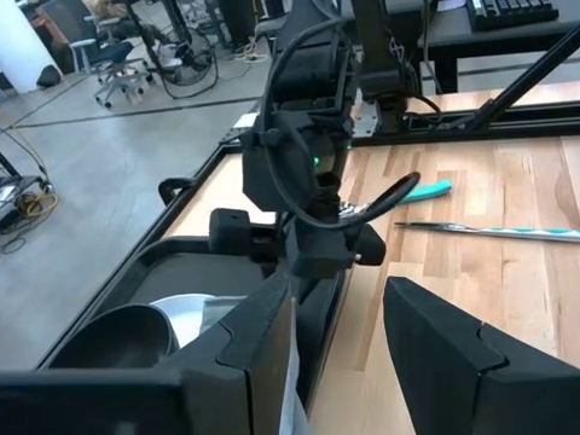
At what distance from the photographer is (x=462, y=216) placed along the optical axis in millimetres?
527

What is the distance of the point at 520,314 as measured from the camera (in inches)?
15.79

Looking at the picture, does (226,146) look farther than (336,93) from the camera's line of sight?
Yes

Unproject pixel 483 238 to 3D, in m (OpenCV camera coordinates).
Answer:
(0.248, 0.027, 0.490)

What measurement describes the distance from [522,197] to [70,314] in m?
2.043

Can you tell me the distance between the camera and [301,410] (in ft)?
1.207

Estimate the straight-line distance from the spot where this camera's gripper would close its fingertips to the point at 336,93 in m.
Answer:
0.259

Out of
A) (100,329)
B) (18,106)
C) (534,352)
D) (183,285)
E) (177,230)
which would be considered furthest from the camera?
(18,106)

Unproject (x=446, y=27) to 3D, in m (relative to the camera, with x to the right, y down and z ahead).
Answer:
(0.360, -0.437, 0.886)

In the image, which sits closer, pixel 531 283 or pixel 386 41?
pixel 531 283

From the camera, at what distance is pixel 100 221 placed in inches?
99.32

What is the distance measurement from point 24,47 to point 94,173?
334.1cm

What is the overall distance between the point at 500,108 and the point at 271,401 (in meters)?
0.664

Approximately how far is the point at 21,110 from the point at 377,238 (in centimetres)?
589.8

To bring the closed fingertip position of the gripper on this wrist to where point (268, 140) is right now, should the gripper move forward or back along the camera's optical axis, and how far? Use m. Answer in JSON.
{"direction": "forward", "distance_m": 0.183}

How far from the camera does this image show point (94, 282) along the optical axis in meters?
2.078

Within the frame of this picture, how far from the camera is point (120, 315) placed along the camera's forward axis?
46.3 centimetres

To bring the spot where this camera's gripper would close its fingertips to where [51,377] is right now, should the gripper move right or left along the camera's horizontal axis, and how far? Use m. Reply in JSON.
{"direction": "left", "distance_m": 0.035}

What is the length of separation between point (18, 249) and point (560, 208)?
9.608 ft

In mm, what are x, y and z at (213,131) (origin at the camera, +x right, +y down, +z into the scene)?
(-601, -680, 3108)

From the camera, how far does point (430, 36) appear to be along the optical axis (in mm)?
875

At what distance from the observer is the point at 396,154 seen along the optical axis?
0.680 metres

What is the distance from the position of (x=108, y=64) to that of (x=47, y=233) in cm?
251.0

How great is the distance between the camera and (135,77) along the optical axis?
4.121 m

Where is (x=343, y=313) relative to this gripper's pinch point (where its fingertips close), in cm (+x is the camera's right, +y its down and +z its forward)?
(5.1, 9.5, 35.8)

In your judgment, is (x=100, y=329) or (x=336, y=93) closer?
(x=336, y=93)

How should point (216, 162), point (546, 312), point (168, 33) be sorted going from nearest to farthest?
point (546, 312) < point (216, 162) < point (168, 33)
